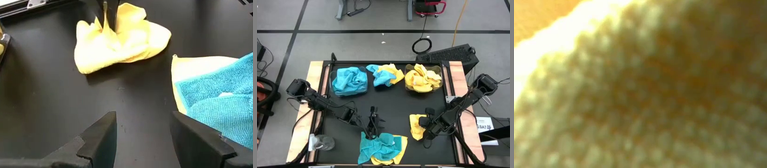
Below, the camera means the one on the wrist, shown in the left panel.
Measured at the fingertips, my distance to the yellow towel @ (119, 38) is 23.3 cm.
